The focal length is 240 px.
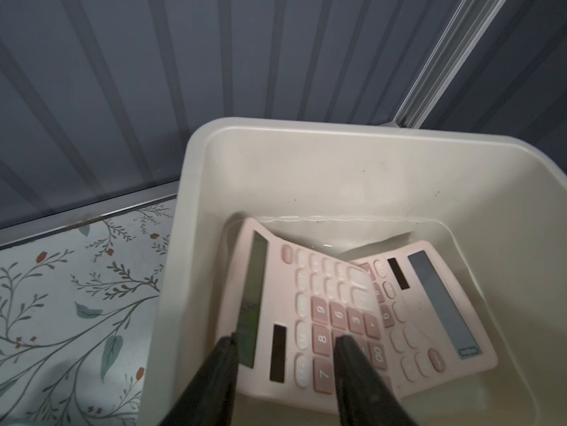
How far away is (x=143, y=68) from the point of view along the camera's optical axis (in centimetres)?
21.9

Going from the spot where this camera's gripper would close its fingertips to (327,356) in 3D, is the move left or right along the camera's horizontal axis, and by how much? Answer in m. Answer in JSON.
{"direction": "right", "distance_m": 0.031}

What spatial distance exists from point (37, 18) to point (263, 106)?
0.679 feet

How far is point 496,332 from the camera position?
209 millimetres

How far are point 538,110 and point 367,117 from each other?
227 mm

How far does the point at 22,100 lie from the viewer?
0.644ft

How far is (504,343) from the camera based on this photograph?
0.668ft

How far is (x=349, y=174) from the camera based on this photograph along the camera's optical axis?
20.9cm

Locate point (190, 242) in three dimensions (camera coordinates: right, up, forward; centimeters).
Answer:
(-4.4, -1.3, 11.3)

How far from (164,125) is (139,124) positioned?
0.02 metres

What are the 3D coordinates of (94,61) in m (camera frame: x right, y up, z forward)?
(-0.159, 0.119, 0.199)

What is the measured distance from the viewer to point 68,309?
218mm

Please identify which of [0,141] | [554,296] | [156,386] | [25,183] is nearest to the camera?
[156,386]

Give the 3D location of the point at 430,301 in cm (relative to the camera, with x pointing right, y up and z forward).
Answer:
(13.9, -7.8, 22.6)

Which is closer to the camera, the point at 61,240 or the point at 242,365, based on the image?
the point at 242,365

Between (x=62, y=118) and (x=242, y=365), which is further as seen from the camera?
(x=62, y=118)

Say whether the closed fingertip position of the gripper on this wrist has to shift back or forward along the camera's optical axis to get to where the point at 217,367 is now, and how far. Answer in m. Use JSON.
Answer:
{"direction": "back", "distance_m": 0.020}

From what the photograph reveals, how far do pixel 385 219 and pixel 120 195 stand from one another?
330 millimetres

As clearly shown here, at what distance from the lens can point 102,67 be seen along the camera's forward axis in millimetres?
204

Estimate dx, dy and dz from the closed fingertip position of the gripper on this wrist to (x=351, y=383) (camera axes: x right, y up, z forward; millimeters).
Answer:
(21, 2, -22)

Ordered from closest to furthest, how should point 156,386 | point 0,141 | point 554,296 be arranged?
1. point 156,386
2. point 554,296
3. point 0,141

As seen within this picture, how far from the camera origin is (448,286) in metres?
0.23

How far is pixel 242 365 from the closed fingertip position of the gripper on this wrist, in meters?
0.06

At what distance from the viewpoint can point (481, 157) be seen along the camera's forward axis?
0.21 m

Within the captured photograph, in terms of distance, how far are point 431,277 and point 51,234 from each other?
0.40 m

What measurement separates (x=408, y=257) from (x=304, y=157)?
0.15m

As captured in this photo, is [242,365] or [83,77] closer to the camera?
[242,365]
